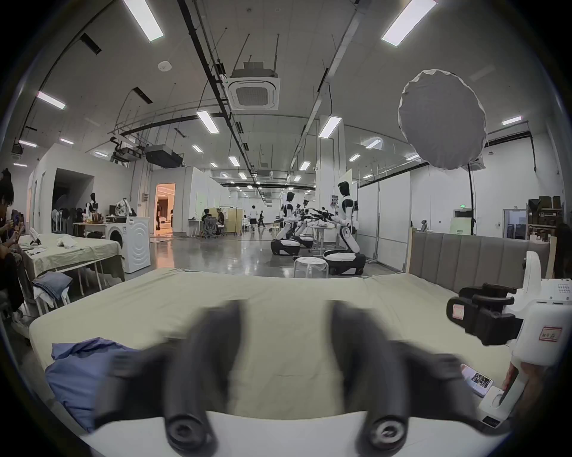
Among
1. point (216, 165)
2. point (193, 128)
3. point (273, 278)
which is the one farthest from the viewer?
point (216, 165)

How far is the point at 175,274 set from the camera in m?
0.96

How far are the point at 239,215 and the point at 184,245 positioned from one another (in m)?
3.61

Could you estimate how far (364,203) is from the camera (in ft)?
13.05

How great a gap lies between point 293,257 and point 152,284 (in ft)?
10.49

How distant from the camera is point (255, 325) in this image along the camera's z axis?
53.9cm

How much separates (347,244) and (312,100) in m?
5.39

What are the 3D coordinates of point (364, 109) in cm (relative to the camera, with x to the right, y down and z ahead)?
(301.2, -458.9, 496.6)

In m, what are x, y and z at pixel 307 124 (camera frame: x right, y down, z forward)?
(0.742, -3.624, 5.103)

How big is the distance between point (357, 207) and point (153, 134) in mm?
8606

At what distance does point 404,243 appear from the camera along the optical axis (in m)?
2.48

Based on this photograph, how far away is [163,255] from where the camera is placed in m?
3.25

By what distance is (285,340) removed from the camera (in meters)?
0.46

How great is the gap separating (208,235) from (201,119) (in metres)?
4.85

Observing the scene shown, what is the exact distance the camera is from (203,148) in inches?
316.79

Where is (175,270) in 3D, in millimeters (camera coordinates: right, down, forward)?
(-808, 299, 1048)

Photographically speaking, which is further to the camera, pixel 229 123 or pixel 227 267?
pixel 229 123

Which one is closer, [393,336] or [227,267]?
[393,336]

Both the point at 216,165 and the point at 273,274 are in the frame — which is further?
the point at 216,165

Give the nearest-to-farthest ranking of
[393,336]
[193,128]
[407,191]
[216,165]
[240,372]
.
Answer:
[240,372], [393,336], [407,191], [193,128], [216,165]

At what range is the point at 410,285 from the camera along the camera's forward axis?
87.1 centimetres

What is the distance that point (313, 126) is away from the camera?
6438 millimetres

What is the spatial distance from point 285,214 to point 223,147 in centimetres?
668.3
